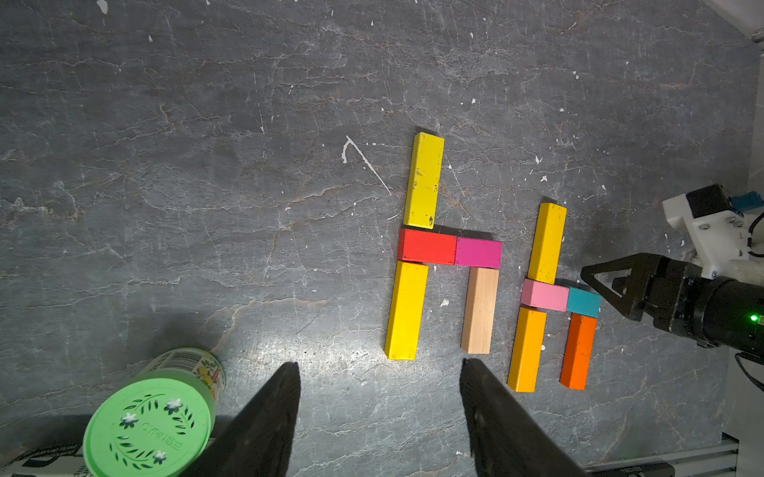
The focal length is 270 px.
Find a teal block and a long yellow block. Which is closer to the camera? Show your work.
Teal block: pixel (582, 300), depth: about 34.3 cm
Long yellow block: pixel (407, 305), depth: about 26.6 cm
Comparison: 26.6 < 34.3
Answer: long yellow block
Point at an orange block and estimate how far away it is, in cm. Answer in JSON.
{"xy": [579, 345], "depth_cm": 34.3}
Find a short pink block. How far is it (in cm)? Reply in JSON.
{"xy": [542, 295], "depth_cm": 32.1}
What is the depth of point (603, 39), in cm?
36.9
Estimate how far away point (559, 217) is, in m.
0.328
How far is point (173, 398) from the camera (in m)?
0.175
